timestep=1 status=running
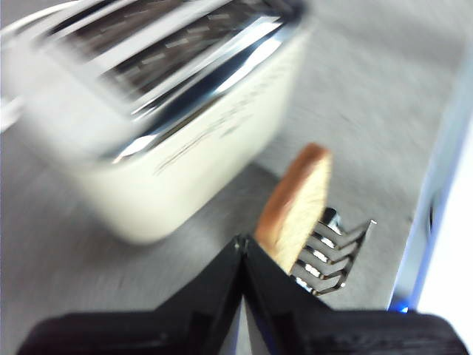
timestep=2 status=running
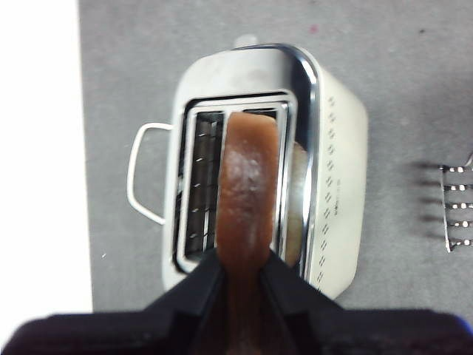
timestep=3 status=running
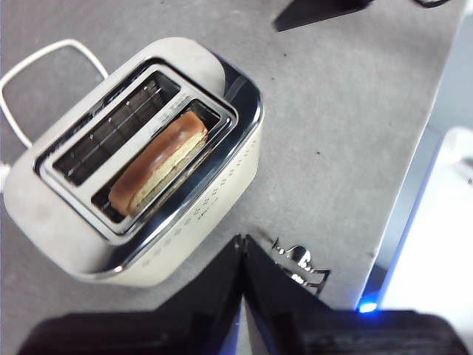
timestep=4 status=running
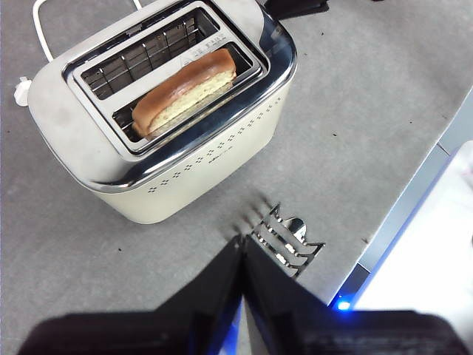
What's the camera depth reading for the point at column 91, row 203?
~461 mm
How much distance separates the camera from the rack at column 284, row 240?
~464 mm
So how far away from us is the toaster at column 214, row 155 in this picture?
~356 mm
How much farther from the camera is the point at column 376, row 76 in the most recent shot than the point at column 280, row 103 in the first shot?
177 mm
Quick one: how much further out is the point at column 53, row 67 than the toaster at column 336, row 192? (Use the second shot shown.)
~375 mm
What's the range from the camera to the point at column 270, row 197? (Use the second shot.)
~100 mm
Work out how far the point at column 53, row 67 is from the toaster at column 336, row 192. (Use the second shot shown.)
~641 mm
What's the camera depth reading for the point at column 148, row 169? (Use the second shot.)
~620 mm
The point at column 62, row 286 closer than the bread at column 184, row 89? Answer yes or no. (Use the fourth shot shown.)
no
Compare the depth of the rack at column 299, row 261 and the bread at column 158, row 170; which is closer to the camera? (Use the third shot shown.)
the bread
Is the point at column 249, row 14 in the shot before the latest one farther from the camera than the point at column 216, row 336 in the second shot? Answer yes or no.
yes
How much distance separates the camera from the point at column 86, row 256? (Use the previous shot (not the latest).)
~283 mm
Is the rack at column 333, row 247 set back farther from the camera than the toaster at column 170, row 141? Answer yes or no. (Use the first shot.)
yes
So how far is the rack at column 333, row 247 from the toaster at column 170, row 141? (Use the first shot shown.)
~236 mm
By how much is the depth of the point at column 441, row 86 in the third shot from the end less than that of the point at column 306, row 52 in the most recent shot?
195 mm
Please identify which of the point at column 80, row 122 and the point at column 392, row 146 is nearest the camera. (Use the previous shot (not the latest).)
the point at column 80, row 122
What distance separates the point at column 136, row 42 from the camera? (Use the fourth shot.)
~338 mm
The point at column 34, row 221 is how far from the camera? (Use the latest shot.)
~447 mm
